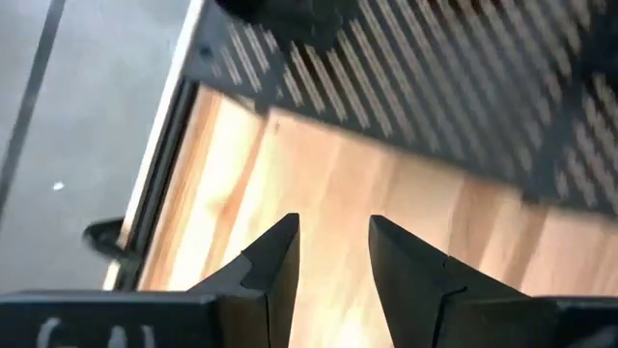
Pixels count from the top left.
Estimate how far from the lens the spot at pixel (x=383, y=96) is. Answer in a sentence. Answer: It's 8.4 in away.
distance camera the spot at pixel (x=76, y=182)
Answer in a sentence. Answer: The depth is 55.0 in.
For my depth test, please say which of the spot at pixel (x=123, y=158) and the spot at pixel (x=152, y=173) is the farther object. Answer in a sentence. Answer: The spot at pixel (x=123, y=158) is more distant.
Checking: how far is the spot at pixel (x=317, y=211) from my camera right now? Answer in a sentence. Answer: It's roughly 14.0 in from the lens.
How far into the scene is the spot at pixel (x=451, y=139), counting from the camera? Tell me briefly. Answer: 8.0 in, roughly.
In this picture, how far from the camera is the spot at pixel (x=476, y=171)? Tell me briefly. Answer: Maybe 7.9 in.
